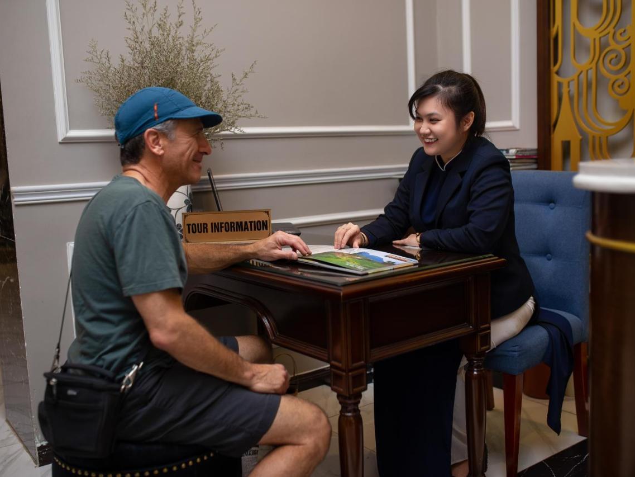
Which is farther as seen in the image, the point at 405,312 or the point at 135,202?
the point at 405,312

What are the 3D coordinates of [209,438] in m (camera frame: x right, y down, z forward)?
(-0.26, 0.48, 1.56)

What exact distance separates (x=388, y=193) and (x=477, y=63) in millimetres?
829

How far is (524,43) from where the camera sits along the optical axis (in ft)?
10.6

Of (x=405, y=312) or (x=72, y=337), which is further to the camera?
(x=72, y=337)

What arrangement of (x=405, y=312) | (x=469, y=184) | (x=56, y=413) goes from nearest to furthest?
1. (x=56, y=413)
2. (x=405, y=312)
3. (x=469, y=184)

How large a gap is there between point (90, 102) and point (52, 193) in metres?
0.37

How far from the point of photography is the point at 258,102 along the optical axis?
2.94 meters

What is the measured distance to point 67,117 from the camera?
8.03 ft

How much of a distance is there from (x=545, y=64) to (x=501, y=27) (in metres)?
0.30

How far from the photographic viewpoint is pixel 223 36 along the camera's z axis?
2.81 meters

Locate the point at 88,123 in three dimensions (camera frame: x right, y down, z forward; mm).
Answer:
(-873, -439, 2504)

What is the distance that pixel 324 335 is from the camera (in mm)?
1705

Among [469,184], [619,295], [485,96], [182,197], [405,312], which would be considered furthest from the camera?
[485,96]

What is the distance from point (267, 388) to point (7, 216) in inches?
58.2

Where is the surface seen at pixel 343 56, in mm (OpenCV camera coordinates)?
(130, -899, 3215)

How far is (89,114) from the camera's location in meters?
2.50

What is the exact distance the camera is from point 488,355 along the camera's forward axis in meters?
2.20

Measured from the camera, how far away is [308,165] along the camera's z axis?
3.14 meters

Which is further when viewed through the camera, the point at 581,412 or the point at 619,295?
the point at 581,412

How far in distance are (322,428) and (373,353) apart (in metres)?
0.23

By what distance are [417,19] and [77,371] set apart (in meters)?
2.70

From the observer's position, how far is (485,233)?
198cm
